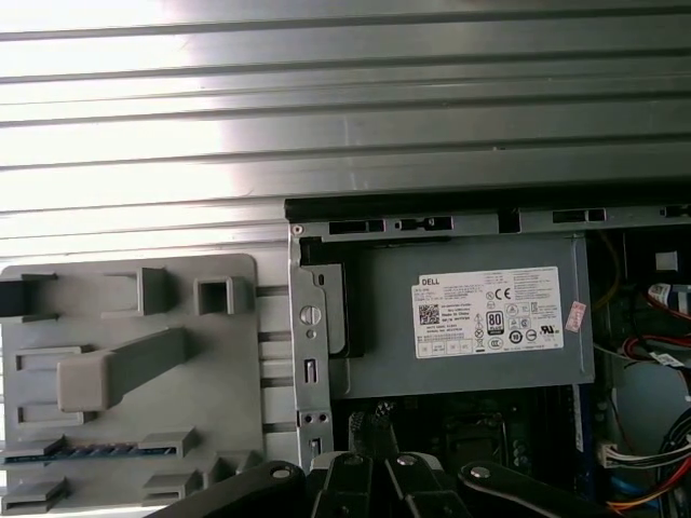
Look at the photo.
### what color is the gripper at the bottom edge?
The gripper is mostly black.

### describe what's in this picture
An open Dell desktop computer with its power supply and cables showing sits on a grooved metal surface, next to a gray plate with raised holders, with a black gripper at the bottom edge.

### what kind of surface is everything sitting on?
It's a shiny silver metal surface with long parallel grooves.

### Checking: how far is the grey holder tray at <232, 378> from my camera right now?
I'd estimate 36.7 cm.

